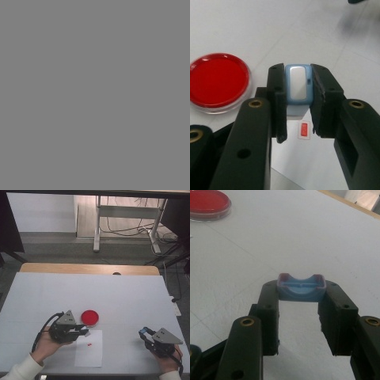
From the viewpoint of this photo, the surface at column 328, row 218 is 12 inches away.
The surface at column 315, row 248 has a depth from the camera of 9 inches.
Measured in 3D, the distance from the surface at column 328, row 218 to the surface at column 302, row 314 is 9 inches.
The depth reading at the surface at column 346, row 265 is 9 inches.
